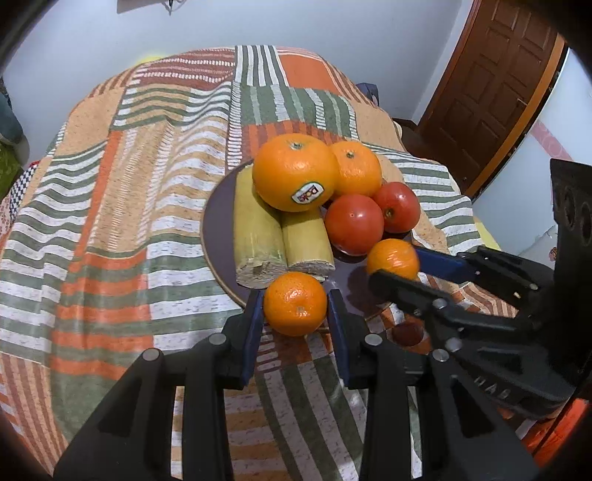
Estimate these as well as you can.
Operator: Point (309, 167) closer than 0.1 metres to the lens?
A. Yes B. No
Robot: B
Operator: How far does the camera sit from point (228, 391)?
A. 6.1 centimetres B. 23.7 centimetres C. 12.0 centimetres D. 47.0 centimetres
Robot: C
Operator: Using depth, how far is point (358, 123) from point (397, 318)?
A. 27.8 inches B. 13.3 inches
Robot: B
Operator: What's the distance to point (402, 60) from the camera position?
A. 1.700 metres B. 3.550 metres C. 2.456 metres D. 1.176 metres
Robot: D
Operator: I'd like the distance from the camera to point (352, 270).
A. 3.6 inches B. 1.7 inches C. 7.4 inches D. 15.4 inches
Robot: C
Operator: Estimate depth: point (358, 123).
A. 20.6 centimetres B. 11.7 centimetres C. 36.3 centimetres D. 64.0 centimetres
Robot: C
